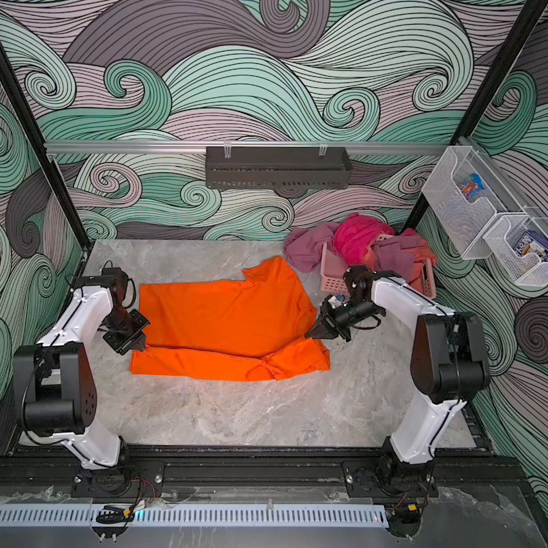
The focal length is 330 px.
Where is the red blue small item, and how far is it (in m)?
(475, 183), 0.842 m
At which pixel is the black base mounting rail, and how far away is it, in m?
(314, 472), 0.772 m
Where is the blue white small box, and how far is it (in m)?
(530, 242), 0.679 m
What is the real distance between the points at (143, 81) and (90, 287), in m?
0.562
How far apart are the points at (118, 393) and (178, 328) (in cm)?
24.1
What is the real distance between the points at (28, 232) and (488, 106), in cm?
127.9
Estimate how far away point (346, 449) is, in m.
0.816
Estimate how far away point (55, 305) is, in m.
1.082
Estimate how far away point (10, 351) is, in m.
0.858
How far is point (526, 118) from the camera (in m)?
0.755
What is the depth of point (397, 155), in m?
1.014
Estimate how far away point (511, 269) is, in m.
0.682
